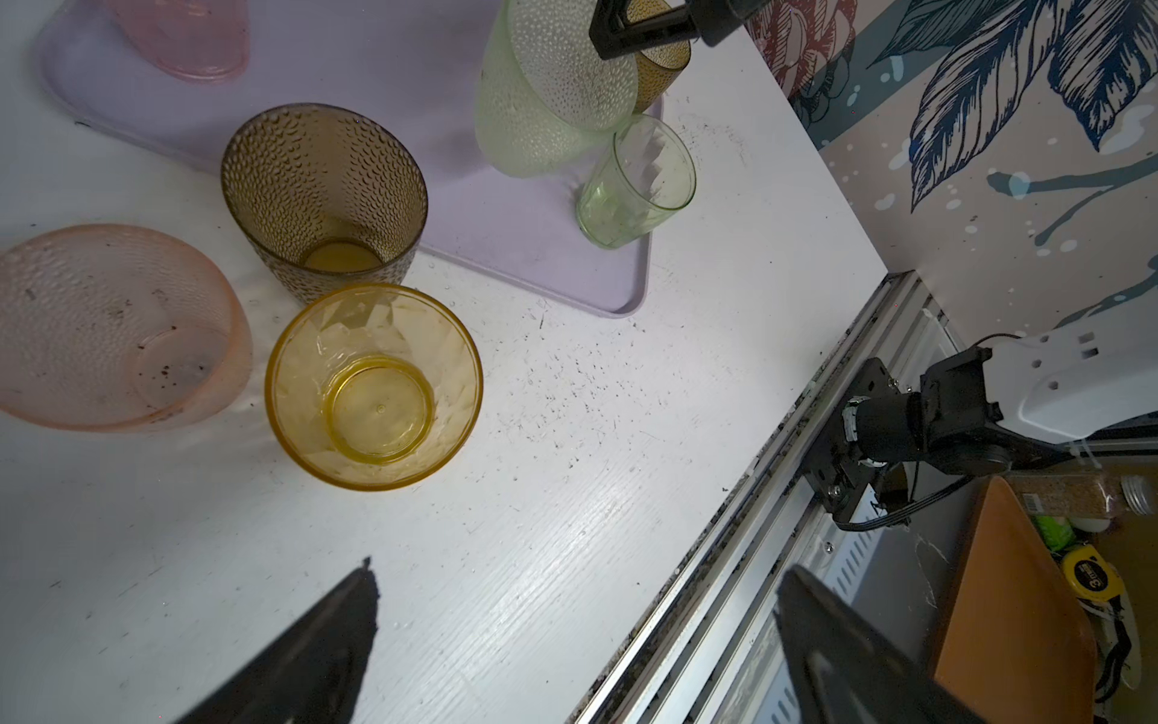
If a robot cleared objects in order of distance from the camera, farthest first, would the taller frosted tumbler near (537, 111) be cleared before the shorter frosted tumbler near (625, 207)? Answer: No.
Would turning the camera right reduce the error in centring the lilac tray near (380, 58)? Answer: No.
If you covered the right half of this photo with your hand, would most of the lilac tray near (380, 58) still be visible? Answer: Yes.
